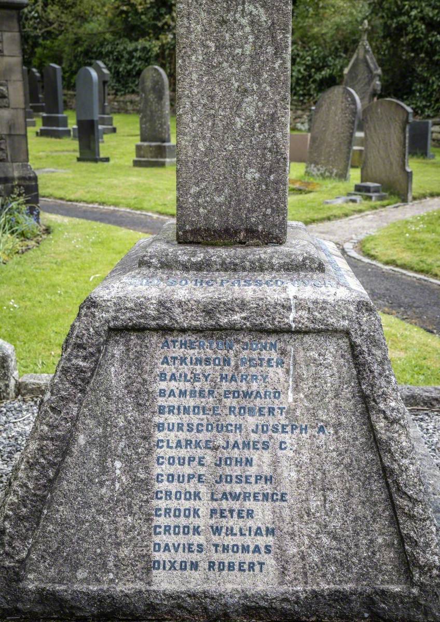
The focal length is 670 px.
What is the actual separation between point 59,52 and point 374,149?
85.6 feet

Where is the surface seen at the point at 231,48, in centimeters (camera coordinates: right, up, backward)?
(5, 102, -259)

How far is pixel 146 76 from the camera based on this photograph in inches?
624

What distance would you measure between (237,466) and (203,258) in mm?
843

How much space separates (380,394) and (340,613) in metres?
0.88

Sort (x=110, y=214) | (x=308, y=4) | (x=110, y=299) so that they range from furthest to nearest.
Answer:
(x=308, y=4) → (x=110, y=214) → (x=110, y=299)

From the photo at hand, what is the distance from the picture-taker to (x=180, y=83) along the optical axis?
2.66m

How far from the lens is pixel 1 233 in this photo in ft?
27.8

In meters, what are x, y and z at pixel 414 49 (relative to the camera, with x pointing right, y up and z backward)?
(6.33, 8.53, -21.84)

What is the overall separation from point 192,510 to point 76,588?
1.79 ft

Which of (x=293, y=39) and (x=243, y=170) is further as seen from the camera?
(x=293, y=39)

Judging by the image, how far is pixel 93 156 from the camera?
1719cm

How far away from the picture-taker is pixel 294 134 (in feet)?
59.1

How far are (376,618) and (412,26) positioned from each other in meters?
21.7

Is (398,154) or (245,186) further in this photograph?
(398,154)

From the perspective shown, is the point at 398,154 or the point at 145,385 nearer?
the point at 145,385

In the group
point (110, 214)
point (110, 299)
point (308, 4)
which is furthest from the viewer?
point (308, 4)

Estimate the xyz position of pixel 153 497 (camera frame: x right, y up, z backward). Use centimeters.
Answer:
(-26, -74, -265)

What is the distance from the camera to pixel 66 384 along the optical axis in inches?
102

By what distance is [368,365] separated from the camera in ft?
8.39

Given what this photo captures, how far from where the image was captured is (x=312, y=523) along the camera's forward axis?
2.63 meters

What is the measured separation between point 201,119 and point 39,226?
25.3 ft

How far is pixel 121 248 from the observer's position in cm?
862
